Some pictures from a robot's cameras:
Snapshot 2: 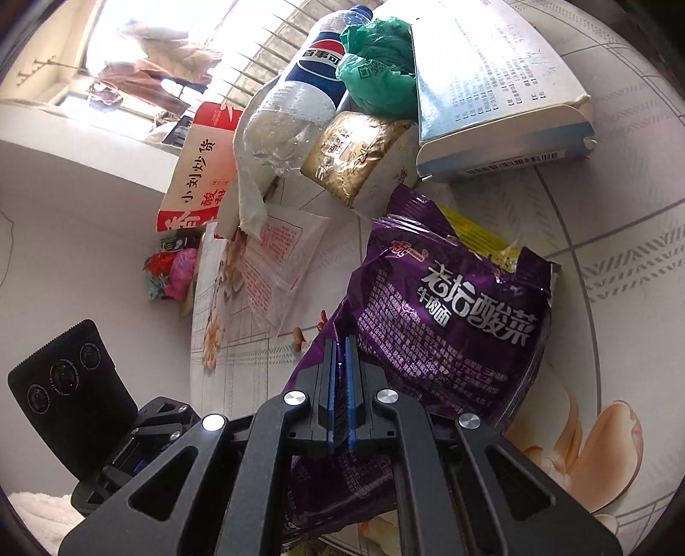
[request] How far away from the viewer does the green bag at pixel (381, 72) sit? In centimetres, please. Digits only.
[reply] 9.2
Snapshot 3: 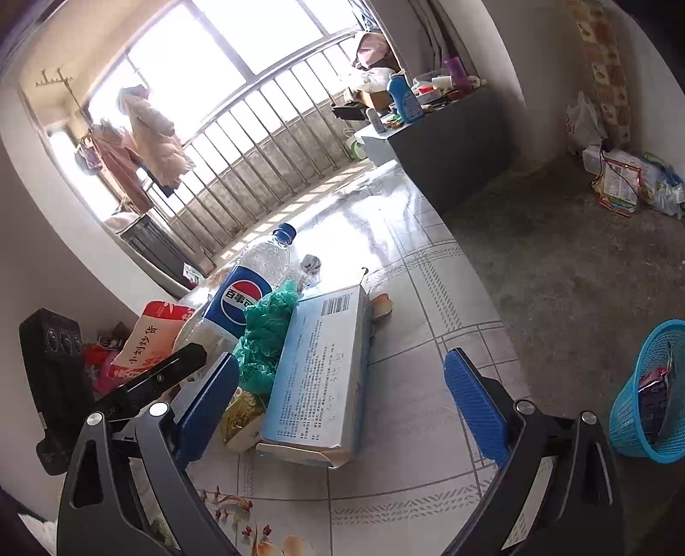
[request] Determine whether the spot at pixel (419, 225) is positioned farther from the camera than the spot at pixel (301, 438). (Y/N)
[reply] Y.
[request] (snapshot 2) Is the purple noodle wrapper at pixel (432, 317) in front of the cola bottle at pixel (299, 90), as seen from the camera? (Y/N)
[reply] Y.
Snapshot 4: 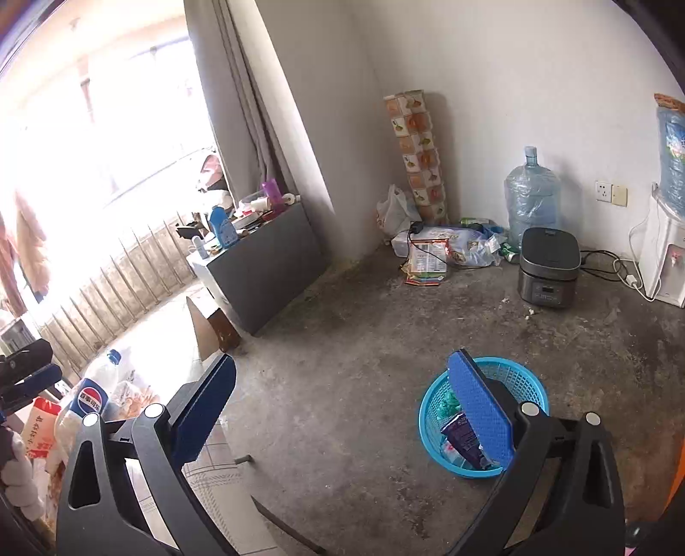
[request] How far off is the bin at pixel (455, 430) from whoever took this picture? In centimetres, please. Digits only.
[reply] 41.0
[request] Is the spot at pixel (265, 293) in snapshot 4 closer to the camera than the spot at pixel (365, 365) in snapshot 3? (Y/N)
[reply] N.
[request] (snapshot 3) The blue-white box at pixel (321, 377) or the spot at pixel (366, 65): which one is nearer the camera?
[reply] blue-white box at pixel (321, 377)
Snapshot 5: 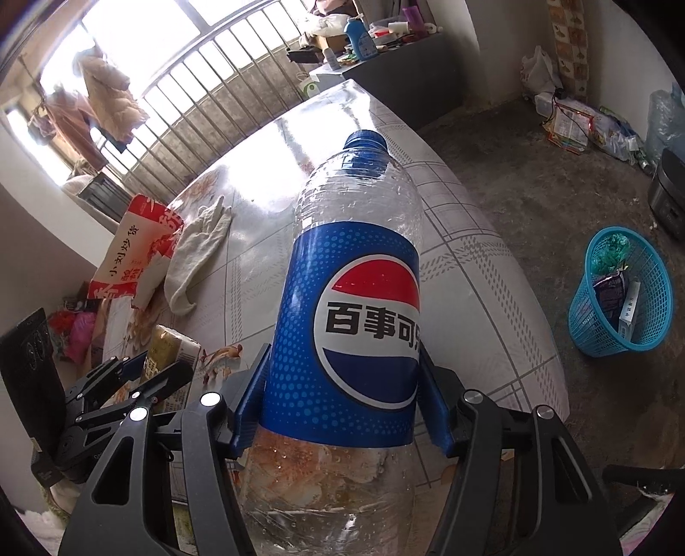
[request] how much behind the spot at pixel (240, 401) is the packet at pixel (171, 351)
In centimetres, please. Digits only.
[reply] 8.2
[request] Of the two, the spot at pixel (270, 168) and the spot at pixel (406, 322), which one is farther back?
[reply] spot at pixel (270, 168)
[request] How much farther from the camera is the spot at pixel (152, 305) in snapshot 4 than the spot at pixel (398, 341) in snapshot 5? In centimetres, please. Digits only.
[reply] 192.0
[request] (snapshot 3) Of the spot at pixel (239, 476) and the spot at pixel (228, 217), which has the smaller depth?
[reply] spot at pixel (239, 476)
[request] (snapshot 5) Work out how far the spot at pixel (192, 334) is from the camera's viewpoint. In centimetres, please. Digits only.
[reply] 24.2
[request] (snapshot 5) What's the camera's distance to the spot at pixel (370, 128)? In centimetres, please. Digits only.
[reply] 28.6
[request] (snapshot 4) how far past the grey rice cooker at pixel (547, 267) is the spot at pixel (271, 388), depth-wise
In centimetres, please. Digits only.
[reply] 25.6
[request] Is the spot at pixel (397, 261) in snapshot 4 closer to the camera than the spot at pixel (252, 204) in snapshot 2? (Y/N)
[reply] N.
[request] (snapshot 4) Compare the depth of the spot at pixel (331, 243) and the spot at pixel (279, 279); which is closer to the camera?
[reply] spot at pixel (279, 279)
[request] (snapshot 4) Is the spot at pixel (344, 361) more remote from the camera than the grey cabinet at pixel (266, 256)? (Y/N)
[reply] N.
